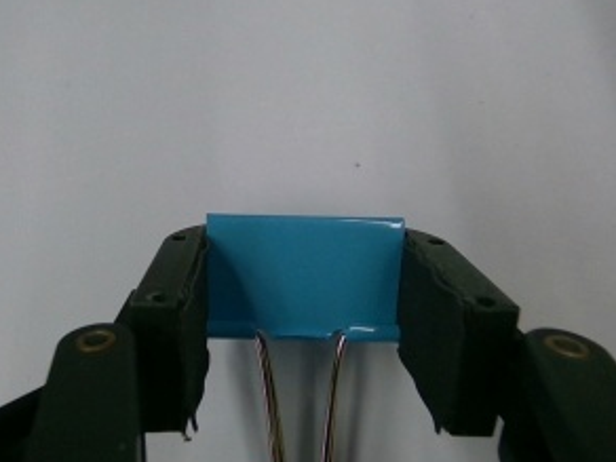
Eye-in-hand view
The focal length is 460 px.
nearer the camera, the blue binder clip near column 302, row 277 or the spot at column 475, row 199:
blue binder clip near column 302, row 277
nearer the camera, the spot at column 511, row 336 or the spot at column 74, row 195:
spot at column 511, row 336
nearer the camera, the spot at column 606, row 89 or the spot at column 275, row 321:
spot at column 275, row 321
the spot at column 606, row 89 to the blue binder clip near column 302, row 277 dist (meters):
0.11
the spot at column 68, row 114 z distance from camera (meters):
0.14
sensor-to-spot at column 98, row 60 distance (meters):
0.14
